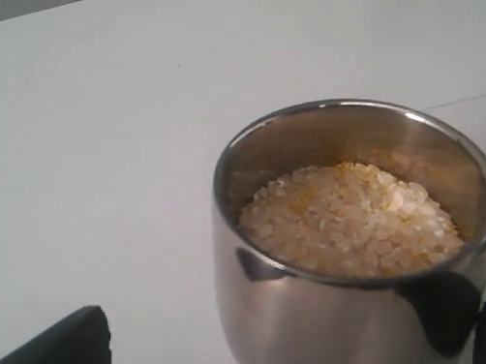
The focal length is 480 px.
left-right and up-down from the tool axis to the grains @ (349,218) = 1.6 cm right and 2.3 cm up
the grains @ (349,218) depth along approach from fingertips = 2.3 cm
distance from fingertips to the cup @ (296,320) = 1.6 cm
